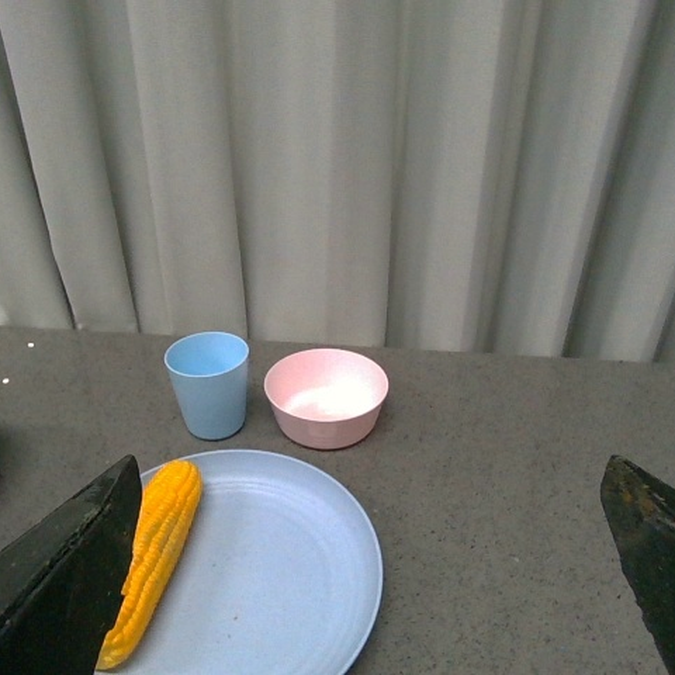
If I poke the corn at pixel (151,556) on its right side, will it slide toward the centre of the photo?
no

If the corn at pixel (151,556) were pushed to the right in the image, would it end up nearer the photo's centre?
yes

